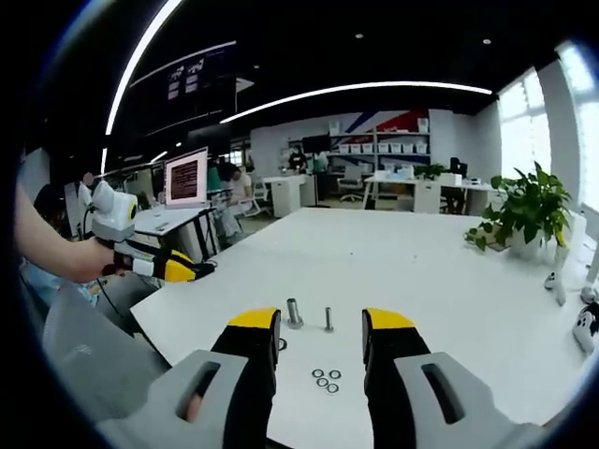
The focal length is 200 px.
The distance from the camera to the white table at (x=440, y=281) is 45 centimetres.
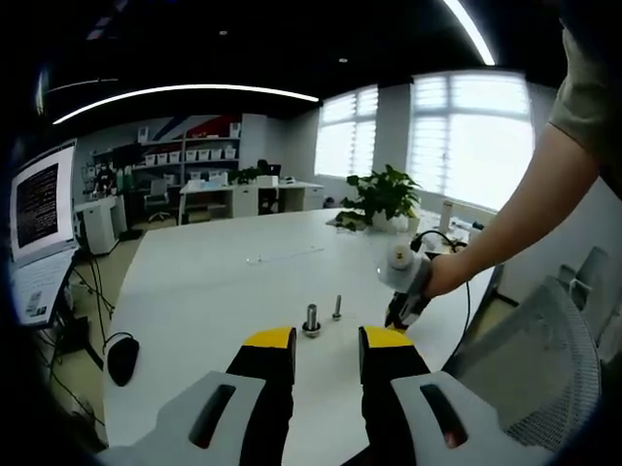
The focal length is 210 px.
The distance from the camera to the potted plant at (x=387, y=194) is 105 centimetres.
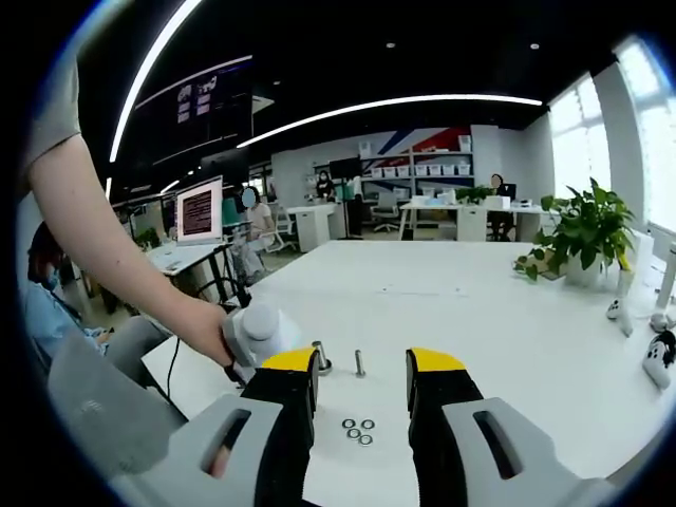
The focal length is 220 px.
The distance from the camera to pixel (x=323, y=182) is 533 centimetres.
